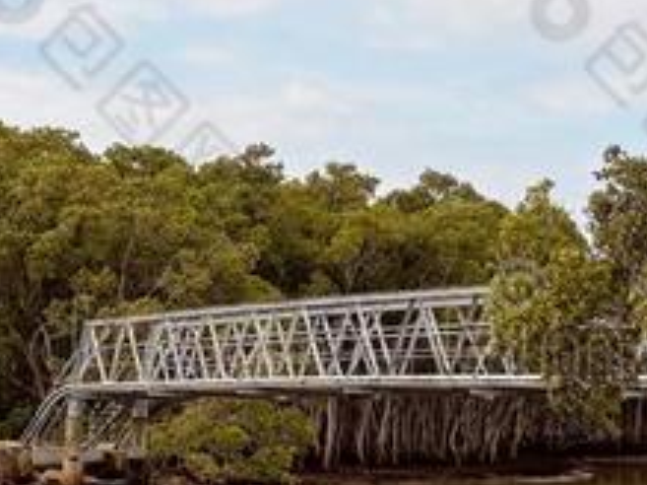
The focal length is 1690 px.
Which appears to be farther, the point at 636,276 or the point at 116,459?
the point at 116,459

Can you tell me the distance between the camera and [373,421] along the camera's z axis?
72710 millimetres

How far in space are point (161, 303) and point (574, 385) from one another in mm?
43270

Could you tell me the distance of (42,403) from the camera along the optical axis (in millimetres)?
61691

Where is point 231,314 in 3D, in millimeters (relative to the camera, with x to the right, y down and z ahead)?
(-2922, 2321, 54203)

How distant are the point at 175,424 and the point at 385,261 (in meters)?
23.9

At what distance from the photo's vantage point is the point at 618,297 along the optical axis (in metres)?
20.6

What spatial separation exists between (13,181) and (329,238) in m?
17.7

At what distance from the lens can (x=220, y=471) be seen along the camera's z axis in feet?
169

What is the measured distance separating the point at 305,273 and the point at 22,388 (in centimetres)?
1465

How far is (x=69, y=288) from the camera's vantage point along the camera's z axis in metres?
64.2

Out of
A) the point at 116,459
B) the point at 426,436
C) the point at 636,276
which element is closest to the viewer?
the point at 636,276

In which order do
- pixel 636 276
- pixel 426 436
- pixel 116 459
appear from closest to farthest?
pixel 636 276 → pixel 116 459 → pixel 426 436

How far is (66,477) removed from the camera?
4484 cm

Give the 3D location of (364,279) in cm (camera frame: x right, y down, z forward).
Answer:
(186, 166, 7588)

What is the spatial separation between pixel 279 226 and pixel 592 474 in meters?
18.2

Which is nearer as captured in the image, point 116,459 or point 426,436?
point 116,459

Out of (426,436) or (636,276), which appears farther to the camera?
(426,436)

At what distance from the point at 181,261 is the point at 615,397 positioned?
42.8 m

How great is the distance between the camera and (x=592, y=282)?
20.2 meters

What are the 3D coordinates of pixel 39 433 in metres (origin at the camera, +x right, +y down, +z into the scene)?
(-10.29, 6.93, 61.57)

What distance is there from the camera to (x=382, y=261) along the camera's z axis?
7534 cm

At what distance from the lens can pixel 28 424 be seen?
213 ft
